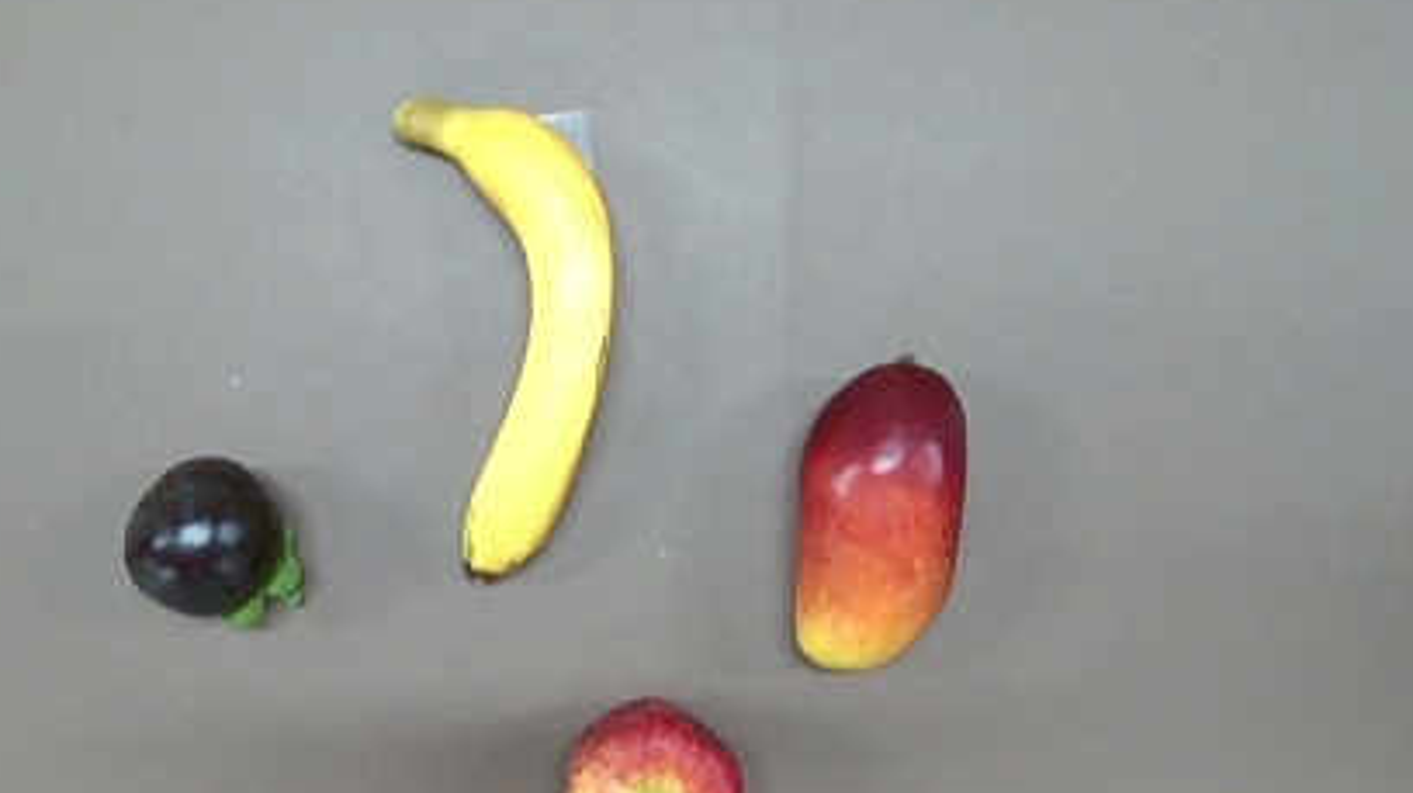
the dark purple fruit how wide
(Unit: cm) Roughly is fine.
about 6cm
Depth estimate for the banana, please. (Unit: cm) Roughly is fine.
about 51cm
